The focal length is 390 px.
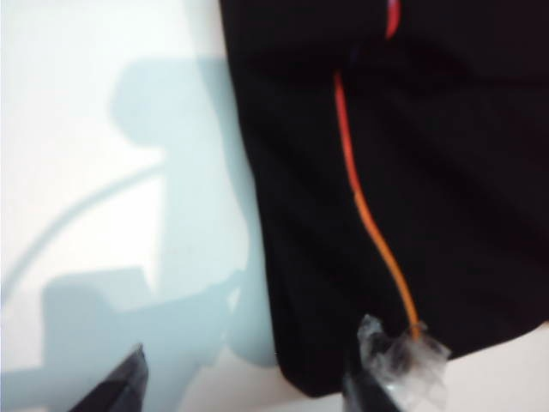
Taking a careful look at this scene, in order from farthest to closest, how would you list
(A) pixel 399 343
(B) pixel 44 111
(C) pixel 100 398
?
(A) pixel 399 343 → (B) pixel 44 111 → (C) pixel 100 398

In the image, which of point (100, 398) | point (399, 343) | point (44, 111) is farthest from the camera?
point (399, 343)

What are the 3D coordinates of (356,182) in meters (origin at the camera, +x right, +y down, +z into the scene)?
(0.029, -0.010, 0.151)

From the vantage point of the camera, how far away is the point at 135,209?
0.437 ft

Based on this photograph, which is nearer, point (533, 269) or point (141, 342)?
point (141, 342)

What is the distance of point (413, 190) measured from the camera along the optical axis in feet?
0.52

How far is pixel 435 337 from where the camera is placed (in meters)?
0.16

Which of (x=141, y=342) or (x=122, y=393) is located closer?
(x=122, y=393)

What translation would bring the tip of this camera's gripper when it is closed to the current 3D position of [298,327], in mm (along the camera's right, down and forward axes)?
(16, 7, 52)

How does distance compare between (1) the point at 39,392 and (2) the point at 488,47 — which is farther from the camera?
(2) the point at 488,47

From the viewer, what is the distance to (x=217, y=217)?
140 millimetres

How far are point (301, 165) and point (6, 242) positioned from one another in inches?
3.97

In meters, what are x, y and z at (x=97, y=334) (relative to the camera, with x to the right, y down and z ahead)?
(-0.062, 0.043, 0.133)

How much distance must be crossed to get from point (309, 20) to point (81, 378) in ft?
0.48

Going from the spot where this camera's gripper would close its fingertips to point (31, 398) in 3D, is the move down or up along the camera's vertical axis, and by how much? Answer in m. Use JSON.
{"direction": "down", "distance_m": 0.026}

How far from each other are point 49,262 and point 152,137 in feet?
0.17

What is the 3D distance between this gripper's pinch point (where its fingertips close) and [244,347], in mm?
53

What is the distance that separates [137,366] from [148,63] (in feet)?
0.31

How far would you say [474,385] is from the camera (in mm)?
173

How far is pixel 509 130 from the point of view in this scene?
0.549ft

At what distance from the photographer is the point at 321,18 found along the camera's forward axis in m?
0.14

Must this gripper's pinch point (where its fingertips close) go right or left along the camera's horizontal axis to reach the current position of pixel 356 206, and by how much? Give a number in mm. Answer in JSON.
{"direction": "right", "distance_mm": 38}

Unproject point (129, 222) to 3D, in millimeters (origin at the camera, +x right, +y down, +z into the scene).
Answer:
(-52, 5, 133)

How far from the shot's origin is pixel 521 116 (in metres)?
0.17

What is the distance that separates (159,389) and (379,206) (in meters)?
0.11

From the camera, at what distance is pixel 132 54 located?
131 mm

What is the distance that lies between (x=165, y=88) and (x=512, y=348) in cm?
18.3
